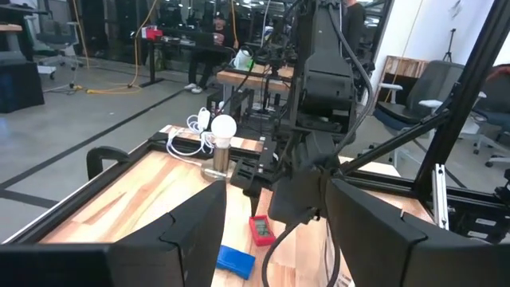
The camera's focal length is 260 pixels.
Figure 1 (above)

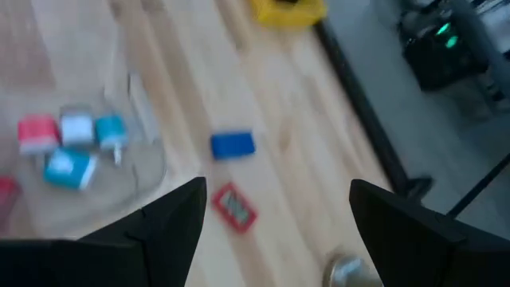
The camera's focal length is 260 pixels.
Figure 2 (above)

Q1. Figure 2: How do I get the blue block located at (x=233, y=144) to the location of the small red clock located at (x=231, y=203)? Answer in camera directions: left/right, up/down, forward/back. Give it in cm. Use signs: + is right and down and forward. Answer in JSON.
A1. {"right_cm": 0.0, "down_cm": 7.8, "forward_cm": -2.6}

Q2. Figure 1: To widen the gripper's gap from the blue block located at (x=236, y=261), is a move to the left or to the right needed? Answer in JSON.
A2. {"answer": "right"}

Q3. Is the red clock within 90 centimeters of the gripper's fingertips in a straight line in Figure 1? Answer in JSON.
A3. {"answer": true}

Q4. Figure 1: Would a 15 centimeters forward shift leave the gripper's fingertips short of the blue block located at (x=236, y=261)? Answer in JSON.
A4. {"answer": true}

